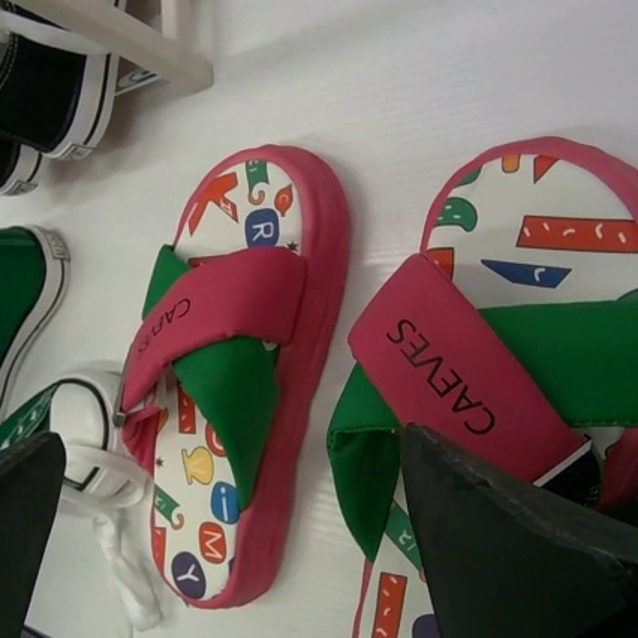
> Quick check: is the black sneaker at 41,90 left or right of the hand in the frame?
left
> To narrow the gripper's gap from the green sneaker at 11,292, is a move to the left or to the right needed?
left
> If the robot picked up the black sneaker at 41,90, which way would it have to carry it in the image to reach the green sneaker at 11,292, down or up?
down
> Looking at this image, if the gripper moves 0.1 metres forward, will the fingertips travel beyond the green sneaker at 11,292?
no
